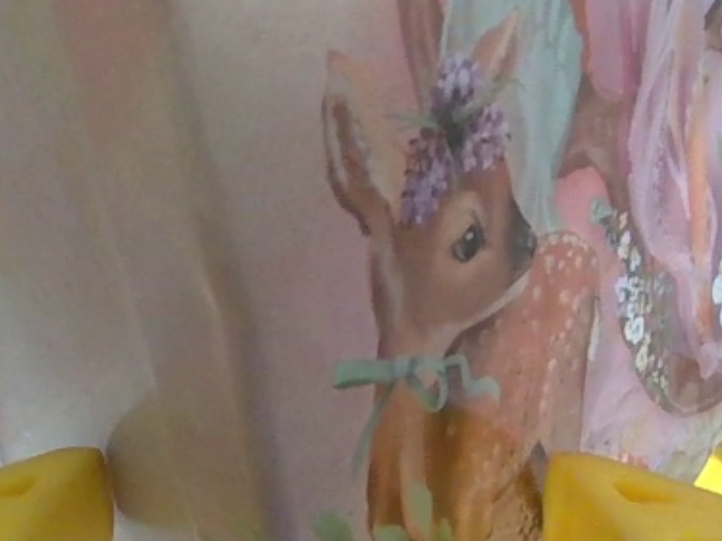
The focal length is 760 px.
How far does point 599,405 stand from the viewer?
103 mm

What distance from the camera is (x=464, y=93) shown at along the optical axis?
2.80 inches

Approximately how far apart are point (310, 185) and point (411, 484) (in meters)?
0.033

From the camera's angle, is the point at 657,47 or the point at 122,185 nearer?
the point at 122,185

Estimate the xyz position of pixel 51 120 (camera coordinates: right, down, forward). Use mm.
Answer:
(-28, -14, 66)

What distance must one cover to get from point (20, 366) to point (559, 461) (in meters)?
0.071

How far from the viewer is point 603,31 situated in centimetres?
8.9

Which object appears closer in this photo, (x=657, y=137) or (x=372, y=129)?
(x=372, y=129)

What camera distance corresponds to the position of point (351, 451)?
7.1 centimetres

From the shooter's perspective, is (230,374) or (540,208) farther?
(540,208)

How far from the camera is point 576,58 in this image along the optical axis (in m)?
0.085

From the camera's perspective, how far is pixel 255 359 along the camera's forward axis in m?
0.063

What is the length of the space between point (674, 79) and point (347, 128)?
2.53 inches

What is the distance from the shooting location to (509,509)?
91mm

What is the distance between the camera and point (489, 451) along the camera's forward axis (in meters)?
0.085

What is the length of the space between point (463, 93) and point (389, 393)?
2.9 centimetres

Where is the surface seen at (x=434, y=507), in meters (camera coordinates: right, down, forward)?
(0.007, 0.024, 0.080)

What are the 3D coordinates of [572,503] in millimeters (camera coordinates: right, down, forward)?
(23, 26, 87)

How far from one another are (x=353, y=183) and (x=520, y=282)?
2.8 cm

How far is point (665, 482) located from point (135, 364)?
0.189ft

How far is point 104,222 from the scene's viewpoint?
6.7 cm
